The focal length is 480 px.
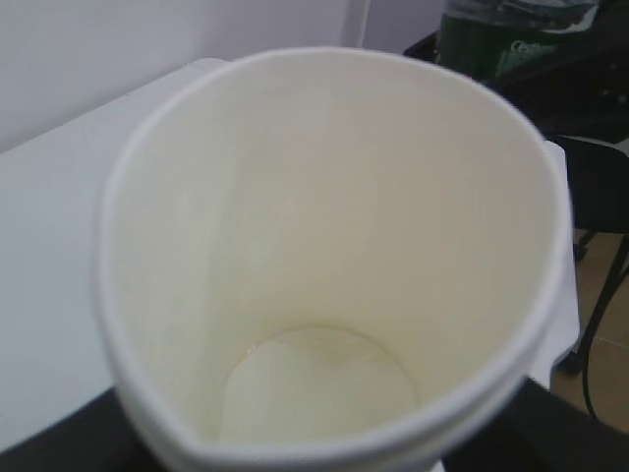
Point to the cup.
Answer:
(324,265)

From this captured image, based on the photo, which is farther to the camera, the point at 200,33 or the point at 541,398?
the point at 200,33

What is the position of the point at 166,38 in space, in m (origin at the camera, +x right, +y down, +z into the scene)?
(-0.215, -0.263, 0.707)

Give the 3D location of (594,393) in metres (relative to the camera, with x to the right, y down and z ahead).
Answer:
(0.701, 0.435, 1.223)

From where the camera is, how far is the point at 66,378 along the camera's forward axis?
31.6 cm

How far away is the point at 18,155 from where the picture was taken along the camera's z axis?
0.523 metres

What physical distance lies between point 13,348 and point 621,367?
1427 mm

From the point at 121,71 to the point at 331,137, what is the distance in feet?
2.043

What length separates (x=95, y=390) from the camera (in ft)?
1.018

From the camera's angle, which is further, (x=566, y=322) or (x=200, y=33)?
(x=200, y=33)

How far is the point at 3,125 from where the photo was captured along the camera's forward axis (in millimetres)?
528

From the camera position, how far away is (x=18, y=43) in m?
0.506

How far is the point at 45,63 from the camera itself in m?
0.546

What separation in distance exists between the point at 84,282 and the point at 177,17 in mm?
476

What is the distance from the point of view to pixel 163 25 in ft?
2.271

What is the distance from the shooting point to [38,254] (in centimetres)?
40.5

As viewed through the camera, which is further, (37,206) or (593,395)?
(593,395)

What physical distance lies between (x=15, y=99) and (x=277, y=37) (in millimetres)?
576
